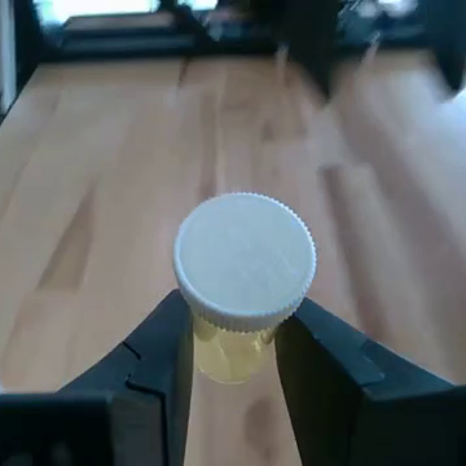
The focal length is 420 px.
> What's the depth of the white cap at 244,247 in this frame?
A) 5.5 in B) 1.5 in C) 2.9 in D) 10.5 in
C) 2.9 in
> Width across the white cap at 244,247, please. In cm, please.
2.4 cm
